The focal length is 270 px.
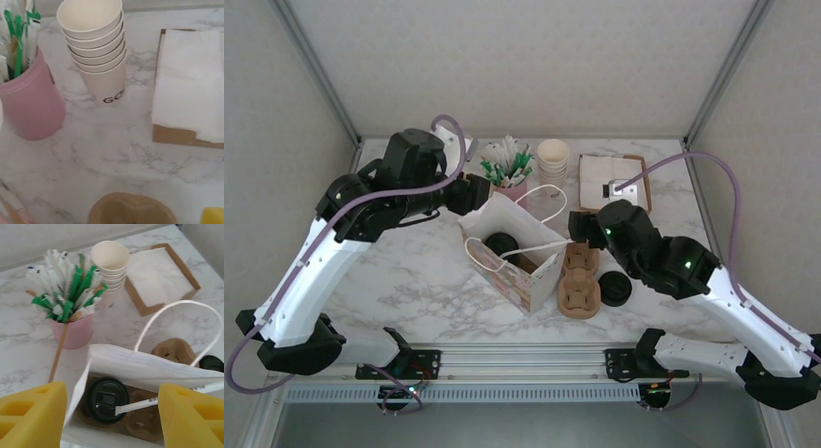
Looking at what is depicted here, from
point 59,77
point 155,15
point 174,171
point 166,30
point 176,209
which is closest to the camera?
point 176,209

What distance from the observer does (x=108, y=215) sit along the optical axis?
34.0 centimetres

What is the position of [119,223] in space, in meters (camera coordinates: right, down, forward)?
(0.010, 0.145, 0.354)

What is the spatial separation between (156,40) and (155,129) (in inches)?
9.36

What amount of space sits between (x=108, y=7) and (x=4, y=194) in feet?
0.957

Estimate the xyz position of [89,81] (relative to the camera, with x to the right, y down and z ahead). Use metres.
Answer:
(-0.036, -0.048, 0.436)

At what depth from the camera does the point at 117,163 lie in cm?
44.2

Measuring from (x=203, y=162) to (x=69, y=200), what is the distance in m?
0.214

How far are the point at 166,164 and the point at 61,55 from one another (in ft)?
1.057

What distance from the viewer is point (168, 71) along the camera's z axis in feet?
1.516

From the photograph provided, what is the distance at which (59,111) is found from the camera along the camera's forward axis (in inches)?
18.60

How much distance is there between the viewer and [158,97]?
0.431 metres

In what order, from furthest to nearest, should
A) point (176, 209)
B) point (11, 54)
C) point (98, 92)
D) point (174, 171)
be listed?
point (98, 92)
point (174, 171)
point (176, 209)
point (11, 54)

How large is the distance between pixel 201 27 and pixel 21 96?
40.4 cm

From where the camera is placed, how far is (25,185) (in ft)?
1.432

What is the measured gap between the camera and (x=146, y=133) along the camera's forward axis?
466 mm

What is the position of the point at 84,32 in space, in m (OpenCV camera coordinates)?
(-0.035, -0.100, 0.341)

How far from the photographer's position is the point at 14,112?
408 mm

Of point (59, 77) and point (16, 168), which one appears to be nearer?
point (16, 168)

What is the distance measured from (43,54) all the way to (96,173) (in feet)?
1.004

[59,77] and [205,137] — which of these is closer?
[205,137]

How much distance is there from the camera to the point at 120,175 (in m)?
0.430

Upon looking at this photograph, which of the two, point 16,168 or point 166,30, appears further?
point 166,30
